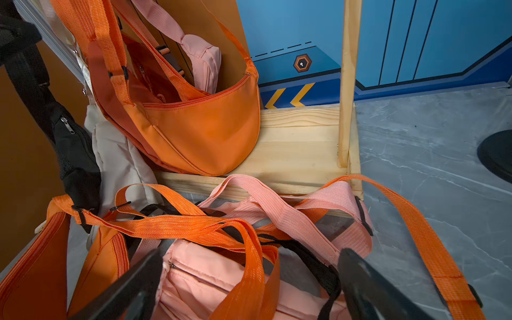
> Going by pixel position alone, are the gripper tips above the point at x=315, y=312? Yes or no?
Yes.
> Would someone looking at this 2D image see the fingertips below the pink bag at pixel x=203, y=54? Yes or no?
Yes.
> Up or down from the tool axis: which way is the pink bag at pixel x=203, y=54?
Up.
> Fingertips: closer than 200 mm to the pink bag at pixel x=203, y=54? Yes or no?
No.
